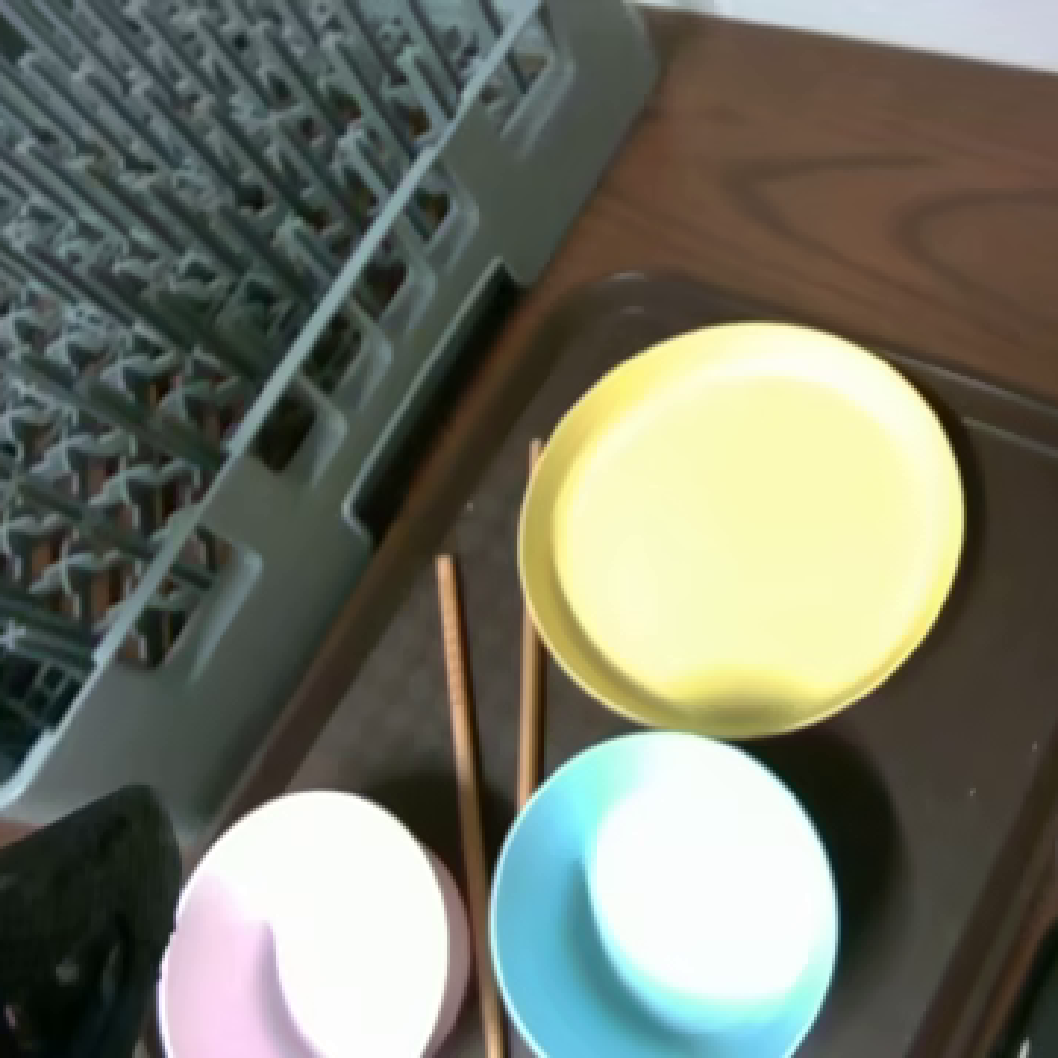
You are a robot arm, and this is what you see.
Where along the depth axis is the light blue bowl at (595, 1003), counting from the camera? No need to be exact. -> 34 cm
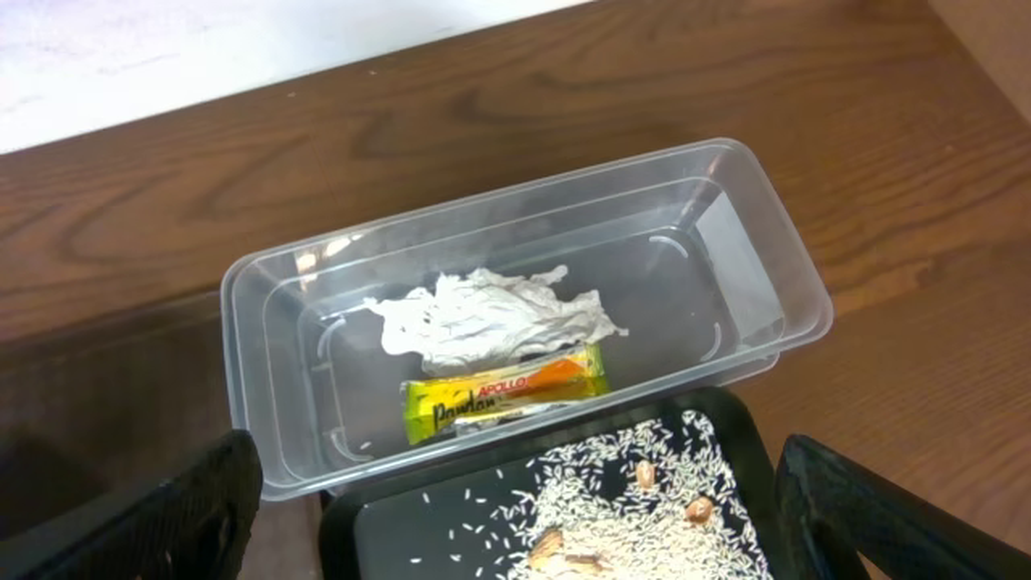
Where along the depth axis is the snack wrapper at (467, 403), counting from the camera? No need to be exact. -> 34 cm
